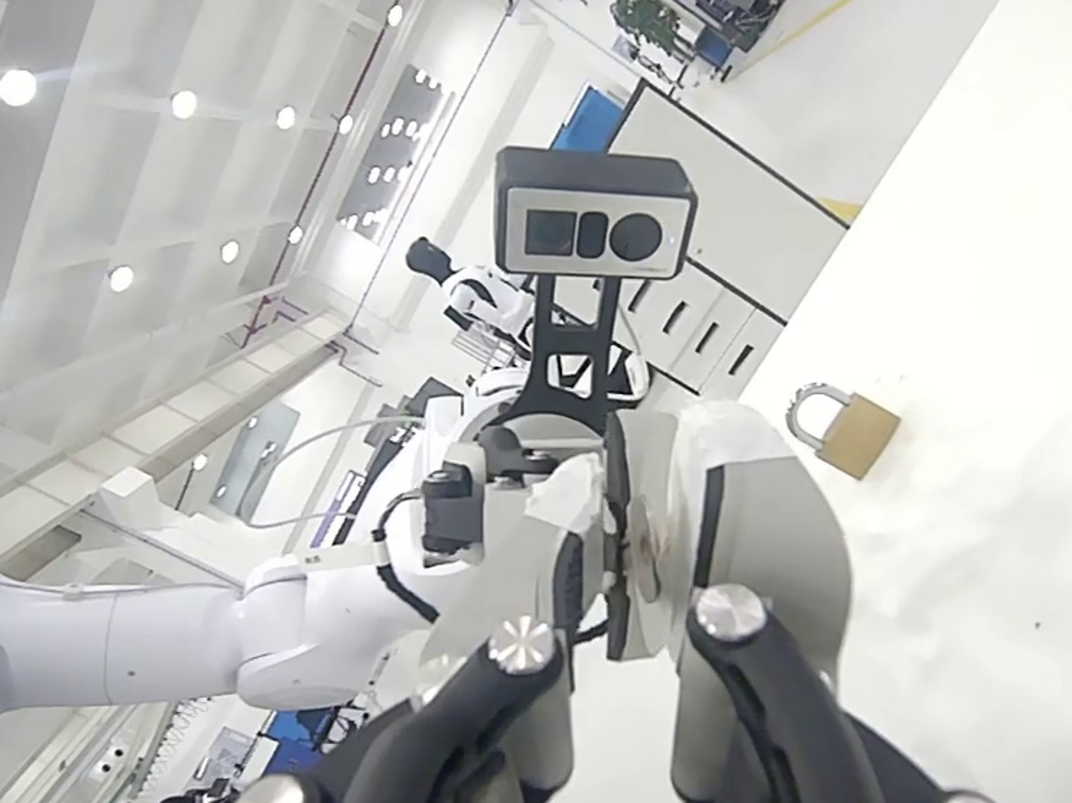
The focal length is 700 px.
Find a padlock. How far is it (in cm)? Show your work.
Pixel: (861, 428)
Edge pixels: (819, 457), (854, 396)
Apparent span = sqrt((854 - 819)**2 + (457 - 396)**2) = 70 px
Real span ~ 4.0 cm
Distance = focal length * real span / apparent span = 700 * 4.0 / 70 = 40.0 cm
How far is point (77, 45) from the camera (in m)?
3.40
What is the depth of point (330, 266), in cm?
600.7
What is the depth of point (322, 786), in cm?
7.3
